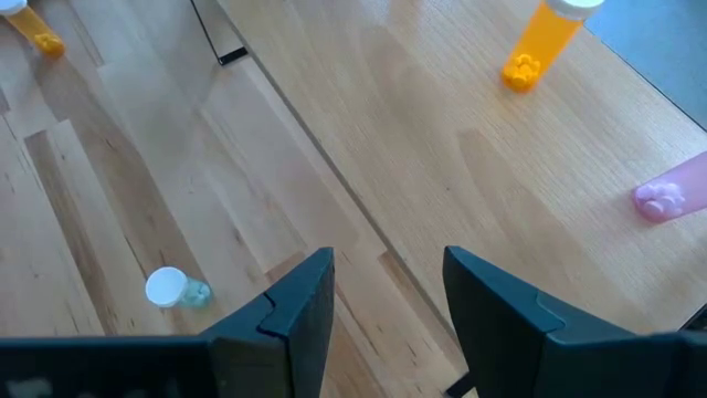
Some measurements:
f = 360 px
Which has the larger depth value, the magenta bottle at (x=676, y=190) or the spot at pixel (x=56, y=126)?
The spot at pixel (x=56, y=126)
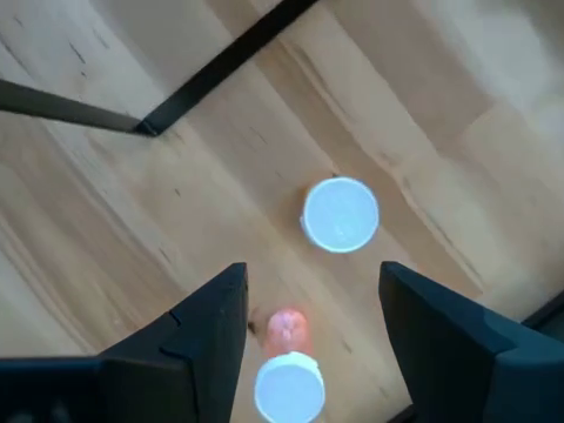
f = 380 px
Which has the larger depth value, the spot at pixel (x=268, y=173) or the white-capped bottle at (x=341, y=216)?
The spot at pixel (x=268, y=173)
